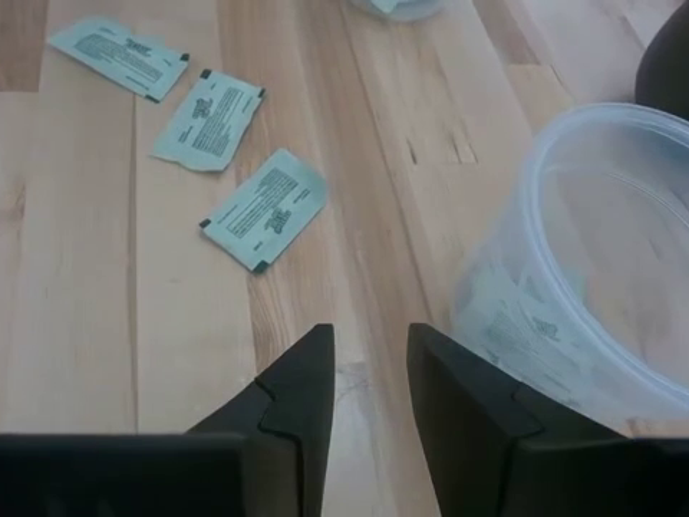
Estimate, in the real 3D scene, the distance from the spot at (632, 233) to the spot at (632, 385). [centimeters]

17.1

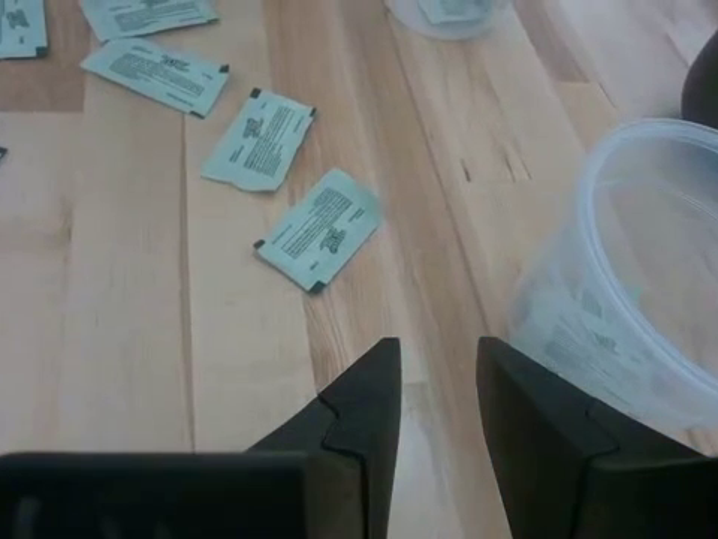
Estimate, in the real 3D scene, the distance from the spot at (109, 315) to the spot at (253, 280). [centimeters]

5.4

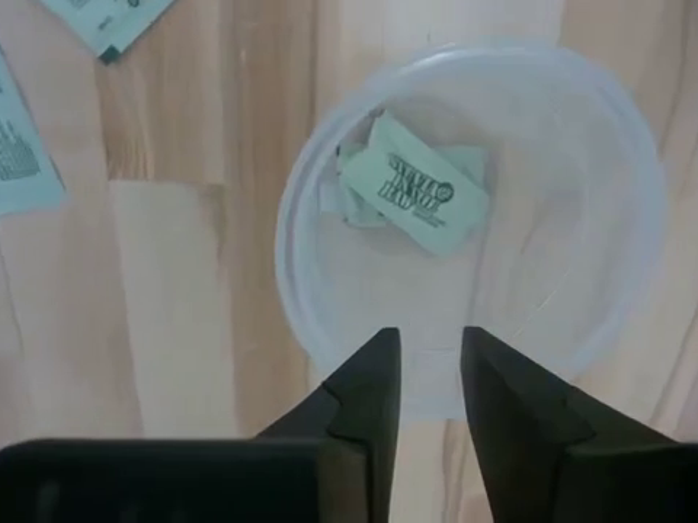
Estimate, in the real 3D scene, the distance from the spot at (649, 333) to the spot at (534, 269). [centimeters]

8.4

